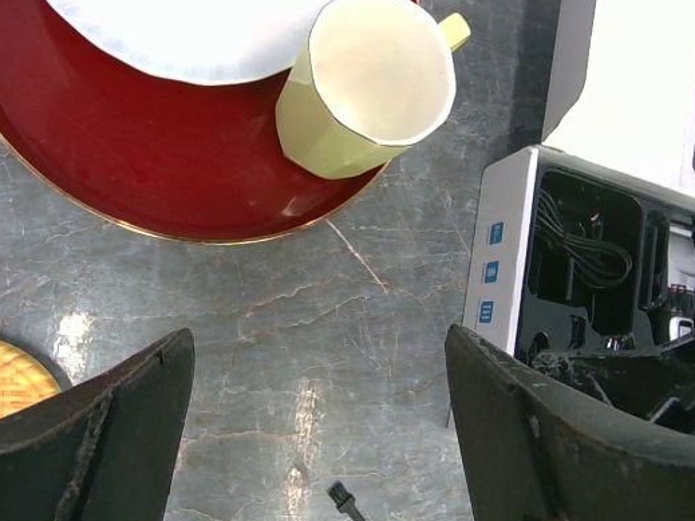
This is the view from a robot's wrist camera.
Input: which of the point at (442,311) and the point at (83,378) does the camera see from farther away
Output: The point at (442,311)
Input: Distance from camera to the point at (39,468): does it exceed 0.05m?
Output: Yes
Input: Camera distance of the point at (296,477)?
Output: 0.348m
Input: Please report the distance between the lens and the point at (34,119).
Output: 0.310m
Input: Pick the nearer of the point at (384,367) and the point at (197,54).
Output: The point at (197,54)
Input: Estimate the true distance between the point at (39,468) and the point at (384,367).
Output: 0.324m
